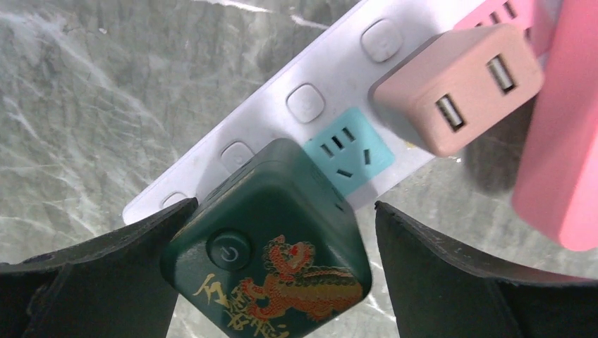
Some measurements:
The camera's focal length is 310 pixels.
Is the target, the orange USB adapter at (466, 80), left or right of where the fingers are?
right

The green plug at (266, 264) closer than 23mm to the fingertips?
no

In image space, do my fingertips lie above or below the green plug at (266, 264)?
above

